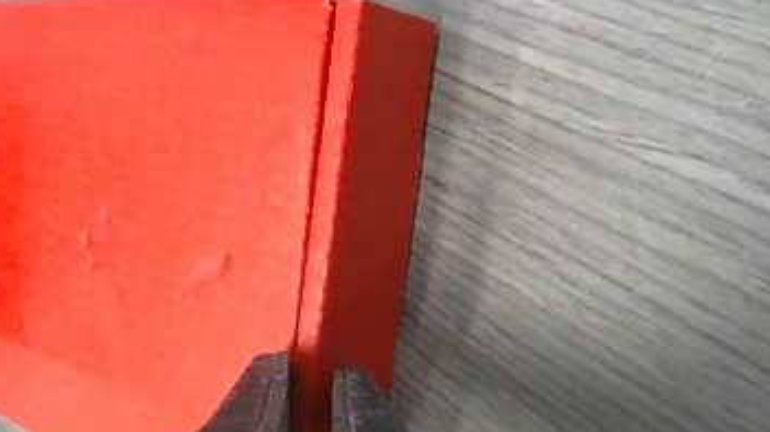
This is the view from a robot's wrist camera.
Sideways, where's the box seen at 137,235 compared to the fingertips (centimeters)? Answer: left 3.5 centimeters
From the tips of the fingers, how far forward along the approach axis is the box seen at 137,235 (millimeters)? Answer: roughly 34 millimeters
